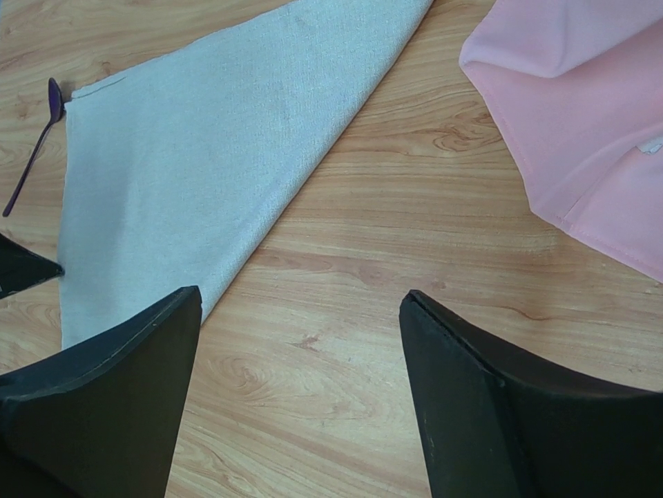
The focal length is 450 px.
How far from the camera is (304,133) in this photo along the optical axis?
0.360m

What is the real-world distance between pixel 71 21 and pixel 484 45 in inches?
20.59

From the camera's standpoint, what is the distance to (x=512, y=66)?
0.268 meters

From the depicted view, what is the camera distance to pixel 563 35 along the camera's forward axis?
0.763 feet

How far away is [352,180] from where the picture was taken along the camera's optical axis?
0.341 meters

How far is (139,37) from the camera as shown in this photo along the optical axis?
472mm

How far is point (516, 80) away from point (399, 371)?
0.203m

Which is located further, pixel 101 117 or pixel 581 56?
pixel 101 117

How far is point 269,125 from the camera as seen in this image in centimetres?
37.8

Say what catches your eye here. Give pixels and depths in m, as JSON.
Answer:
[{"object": "spoon", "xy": [33, 150], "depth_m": 0.559}, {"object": "salmon-pink garment", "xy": [631, 135], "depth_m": 0.241}, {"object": "beige napkin", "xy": [195, 156], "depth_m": 0.416}]

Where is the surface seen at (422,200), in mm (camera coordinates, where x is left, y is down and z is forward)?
(-63, -34, 314)

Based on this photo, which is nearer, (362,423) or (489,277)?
(489,277)

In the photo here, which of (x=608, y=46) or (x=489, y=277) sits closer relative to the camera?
(x=608, y=46)

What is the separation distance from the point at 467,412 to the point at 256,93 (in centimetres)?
35.3

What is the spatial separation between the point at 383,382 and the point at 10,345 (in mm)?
514

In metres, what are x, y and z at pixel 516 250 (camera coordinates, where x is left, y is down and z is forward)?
(-0.115, 0.001, 0.285)

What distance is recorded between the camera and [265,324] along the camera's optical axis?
14.51 inches

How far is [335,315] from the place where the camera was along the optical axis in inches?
13.35
